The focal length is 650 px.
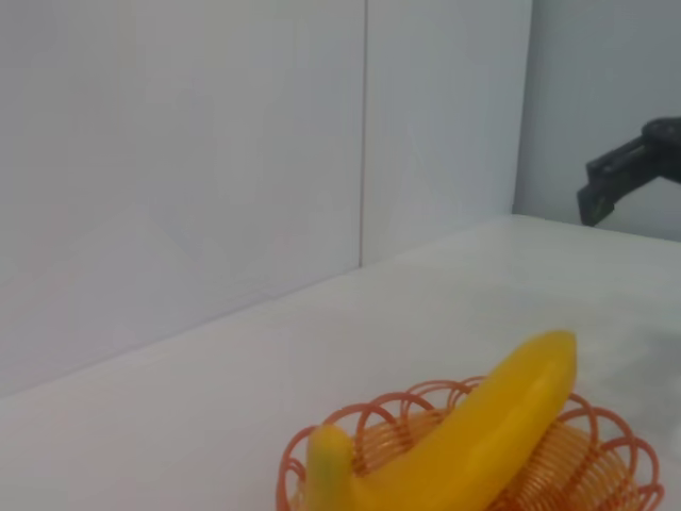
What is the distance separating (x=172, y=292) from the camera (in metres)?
0.499

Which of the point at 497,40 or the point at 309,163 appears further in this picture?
the point at 497,40

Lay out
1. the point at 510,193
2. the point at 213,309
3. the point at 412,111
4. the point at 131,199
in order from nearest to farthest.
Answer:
1. the point at 131,199
2. the point at 213,309
3. the point at 412,111
4. the point at 510,193

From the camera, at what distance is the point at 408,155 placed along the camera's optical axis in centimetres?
70.4

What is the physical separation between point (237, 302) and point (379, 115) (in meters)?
0.241

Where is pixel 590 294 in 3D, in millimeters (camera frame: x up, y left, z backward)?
(-34, -245, -623)

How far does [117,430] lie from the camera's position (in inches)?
15.18

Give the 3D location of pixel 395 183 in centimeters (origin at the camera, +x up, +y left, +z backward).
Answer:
(8.1, -6.7, -69.6)

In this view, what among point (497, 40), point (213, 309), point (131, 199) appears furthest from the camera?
point (497, 40)

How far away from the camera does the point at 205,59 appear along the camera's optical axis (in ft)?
1.554

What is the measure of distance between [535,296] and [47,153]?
43.8 cm

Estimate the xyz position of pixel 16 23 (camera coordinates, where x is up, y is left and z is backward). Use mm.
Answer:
(133, 179, -370)

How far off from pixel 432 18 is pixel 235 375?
44.2 cm

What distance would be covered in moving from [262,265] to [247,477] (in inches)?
9.74

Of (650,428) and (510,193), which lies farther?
(510,193)

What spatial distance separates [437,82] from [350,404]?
0.429 m

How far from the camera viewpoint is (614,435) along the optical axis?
1.262ft

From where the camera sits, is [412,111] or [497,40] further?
[497,40]

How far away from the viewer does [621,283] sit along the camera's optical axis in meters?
0.656

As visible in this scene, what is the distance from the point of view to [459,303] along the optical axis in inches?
23.30

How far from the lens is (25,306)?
1.353ft

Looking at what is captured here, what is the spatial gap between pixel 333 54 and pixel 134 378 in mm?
325

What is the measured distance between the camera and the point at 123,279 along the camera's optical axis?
1.519 ft
